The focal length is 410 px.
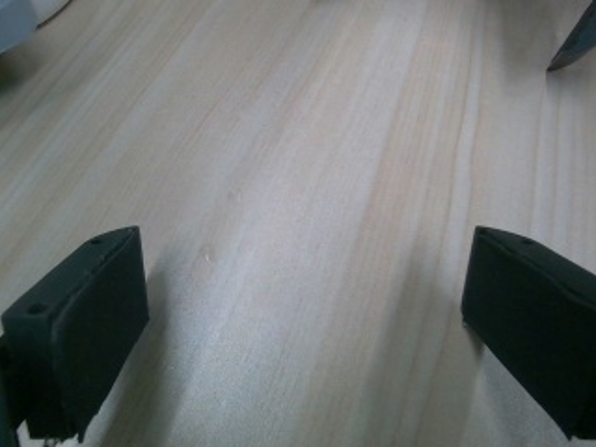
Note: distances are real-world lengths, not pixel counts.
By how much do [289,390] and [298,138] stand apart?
0.076 meters

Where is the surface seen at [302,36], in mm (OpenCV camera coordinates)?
(2, -72, 157)

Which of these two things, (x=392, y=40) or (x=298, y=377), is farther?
(x=392, y=40)

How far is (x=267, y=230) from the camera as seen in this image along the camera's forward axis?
113 mm

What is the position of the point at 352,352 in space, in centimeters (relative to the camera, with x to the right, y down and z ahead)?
(1.3, 3.1, 9.8)

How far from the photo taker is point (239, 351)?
0.315ft

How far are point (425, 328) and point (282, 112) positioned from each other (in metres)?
0.080

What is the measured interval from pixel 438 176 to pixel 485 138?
0.024 meters

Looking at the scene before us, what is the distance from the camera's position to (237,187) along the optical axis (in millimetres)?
119

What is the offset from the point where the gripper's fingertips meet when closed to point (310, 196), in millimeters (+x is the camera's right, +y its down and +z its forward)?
(3, -15, 6)

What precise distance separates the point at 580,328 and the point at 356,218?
0.200 ft

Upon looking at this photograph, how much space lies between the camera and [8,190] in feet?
0.368

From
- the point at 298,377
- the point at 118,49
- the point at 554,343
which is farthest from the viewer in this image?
the point at 118,49

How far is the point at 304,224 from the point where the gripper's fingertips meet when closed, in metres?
0.007

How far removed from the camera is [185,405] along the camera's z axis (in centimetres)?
8.9

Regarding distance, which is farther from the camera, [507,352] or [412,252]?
[412,252]

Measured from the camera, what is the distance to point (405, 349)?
10.0 centimetres

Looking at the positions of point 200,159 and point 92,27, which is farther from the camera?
point 92,27

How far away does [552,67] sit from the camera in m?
0.155

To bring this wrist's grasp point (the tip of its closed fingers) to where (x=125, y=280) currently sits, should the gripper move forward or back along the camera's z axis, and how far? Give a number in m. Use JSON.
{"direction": "back", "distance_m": 0.039}

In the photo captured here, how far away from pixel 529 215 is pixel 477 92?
0.167 feet

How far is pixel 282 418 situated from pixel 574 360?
0.056 metres

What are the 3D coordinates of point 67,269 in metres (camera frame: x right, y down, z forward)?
(-0.039, 0.008, 0.065)

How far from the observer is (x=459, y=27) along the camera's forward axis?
0.167 m

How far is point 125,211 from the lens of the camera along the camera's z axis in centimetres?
11.2

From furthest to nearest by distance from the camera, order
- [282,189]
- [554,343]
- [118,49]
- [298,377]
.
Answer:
[118,49] → [282,189] → [298,377] → [554,343]

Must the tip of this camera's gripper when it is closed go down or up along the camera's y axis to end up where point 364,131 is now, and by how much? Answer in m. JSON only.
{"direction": "up", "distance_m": 0.038}
